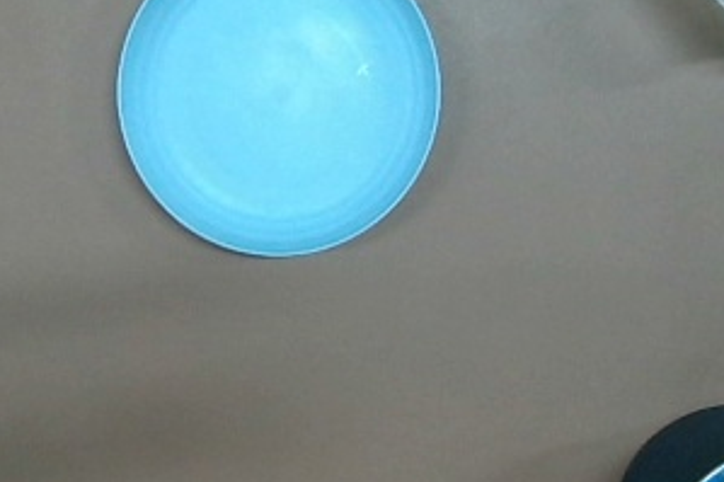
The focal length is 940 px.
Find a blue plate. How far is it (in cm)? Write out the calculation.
Location: (279, 64)
Opposite edges: (119, 92), (439, 92)
Size in pixels = 439 - 119 = 320 px
Actual size ~ 20.0 cm
Distance = focal length * actual size / size in pixels = 940 * 20.0 / 320 = 58.8 cm
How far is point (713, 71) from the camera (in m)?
0.593
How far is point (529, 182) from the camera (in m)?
0.608
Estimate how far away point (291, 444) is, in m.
0.644
